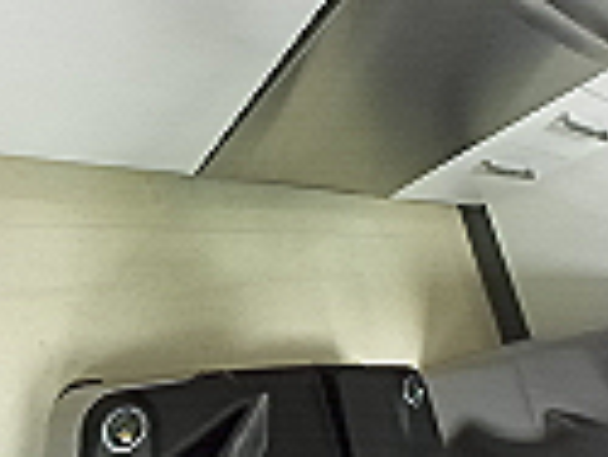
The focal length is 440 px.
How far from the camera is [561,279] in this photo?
50.99 inches

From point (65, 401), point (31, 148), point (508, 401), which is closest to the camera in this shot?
point (65, 401)

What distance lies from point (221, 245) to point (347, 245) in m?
0.411

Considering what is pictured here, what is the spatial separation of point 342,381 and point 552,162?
36.40 inches

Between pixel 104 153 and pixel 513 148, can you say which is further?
pixel 513 148

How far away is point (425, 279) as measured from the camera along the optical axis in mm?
1469

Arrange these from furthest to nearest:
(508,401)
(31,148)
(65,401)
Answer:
(508,401) → (31,148) → (65,401)

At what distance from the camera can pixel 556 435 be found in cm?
8.4

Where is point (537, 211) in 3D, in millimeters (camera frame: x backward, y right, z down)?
(-1356, 736, -54)

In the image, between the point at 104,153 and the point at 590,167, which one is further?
the point at 590,167

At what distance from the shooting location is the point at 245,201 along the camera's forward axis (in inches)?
46.69

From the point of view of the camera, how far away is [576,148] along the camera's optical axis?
3.877ft

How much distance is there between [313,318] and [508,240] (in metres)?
0.736

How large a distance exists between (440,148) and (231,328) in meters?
0.658

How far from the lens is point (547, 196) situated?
4.362 ft

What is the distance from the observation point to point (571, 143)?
1.151 m

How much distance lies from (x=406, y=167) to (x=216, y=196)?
0.496 meters

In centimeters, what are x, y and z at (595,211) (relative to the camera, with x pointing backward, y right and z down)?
(-121.7, 83.1, -4.9)

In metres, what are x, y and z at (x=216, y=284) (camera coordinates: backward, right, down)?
(-1.053, -0.205, 0.132)

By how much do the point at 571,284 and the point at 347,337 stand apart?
0.689 m

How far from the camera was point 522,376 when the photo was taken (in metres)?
1.002

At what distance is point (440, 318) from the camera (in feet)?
4.729

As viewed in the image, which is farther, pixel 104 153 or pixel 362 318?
pixel 362 318
